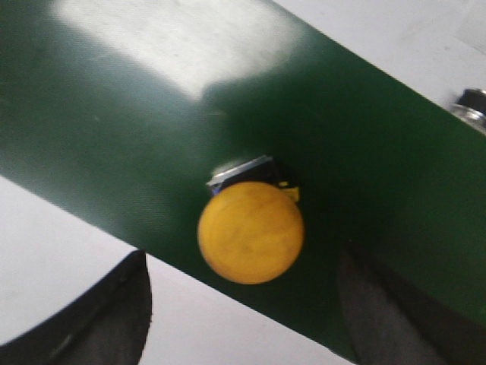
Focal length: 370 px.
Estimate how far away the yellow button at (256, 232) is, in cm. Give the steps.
Real size ≈ 4.4 cm
Endpoints: (198, 232), (303, 232)
Size in the image = 303 - 198 = 105 px
Distance from the camera = focal length × real size / size in the image = 370 × 4.4 / 105 = 15.5 cm
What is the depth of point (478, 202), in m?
0.208
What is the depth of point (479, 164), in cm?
20.3
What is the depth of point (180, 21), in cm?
19.0
